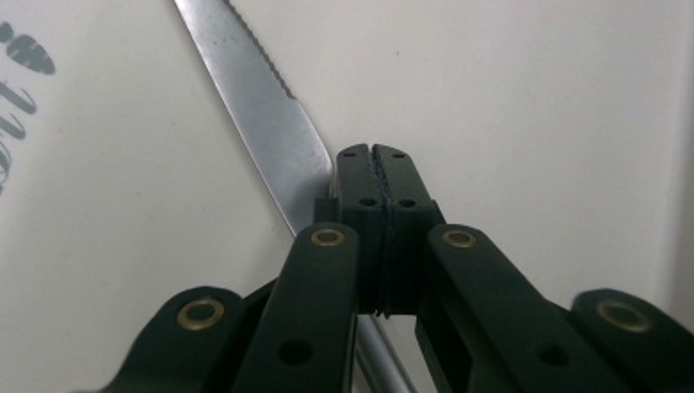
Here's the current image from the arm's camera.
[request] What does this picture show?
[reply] A black robot gripper is above a metal knife with a partly serrated edge, which lies on a white surface with some grey printing at the left.
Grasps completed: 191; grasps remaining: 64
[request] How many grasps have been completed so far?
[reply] 191 grasps have been completed.
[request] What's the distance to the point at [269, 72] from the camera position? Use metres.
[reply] 0.116 m
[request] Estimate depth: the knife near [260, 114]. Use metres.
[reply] 0.114 m
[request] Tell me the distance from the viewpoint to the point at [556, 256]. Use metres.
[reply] 0.125 m
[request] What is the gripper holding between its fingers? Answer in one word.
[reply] Nothing
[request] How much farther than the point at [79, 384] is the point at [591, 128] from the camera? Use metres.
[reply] 0.034 m
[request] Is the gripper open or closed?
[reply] Closed, or very nearly so
